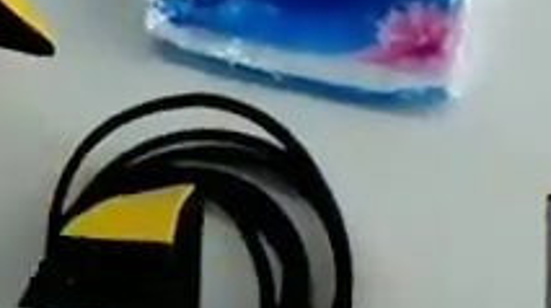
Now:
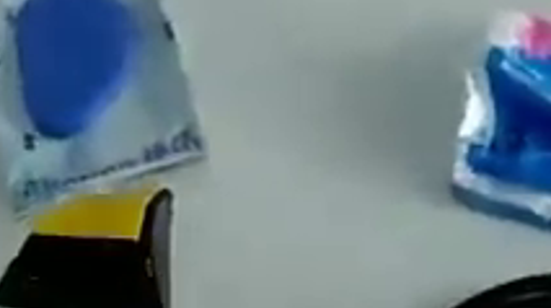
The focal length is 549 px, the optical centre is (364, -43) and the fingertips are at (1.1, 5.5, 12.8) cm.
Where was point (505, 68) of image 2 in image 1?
out of view
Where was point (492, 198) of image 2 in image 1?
[188, 48]
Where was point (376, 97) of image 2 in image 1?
out of view
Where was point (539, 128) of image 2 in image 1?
out of view
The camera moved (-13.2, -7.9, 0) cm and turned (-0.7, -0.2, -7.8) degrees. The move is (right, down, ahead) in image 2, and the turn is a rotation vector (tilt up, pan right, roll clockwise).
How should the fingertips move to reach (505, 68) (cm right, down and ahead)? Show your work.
Match in image 1: out of view, so can't triangulate
Depth ≈ 22.9 cm
Right of the camera ≈ 6.1 cm
Down from the camera ≈ 4.8 cm
Offset = (right, down, depth) - fingertips = (6.1, 4.8, 22.9) - (1.1, 5.5, 12.8) = (5.0, -0.7, 10.1) cm
If I closed now, would that point be between the fingertips? no
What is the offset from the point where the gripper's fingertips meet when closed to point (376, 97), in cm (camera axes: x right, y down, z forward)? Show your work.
Match in image 1: out of view, so can't triangulate
Depth ≈ 26.4 cm
Right of the camera ≈ 0.6 cm
Down from the camera ≈ 6.9 cm
Offset = (right, down, depth) - fingertips = (0.6, 6.9, 26.4) - (1.1, 5.5, 12.8) = (-0.5, 1.4, 13.6) cm
If I closed now, would that point be between the fingertips? no
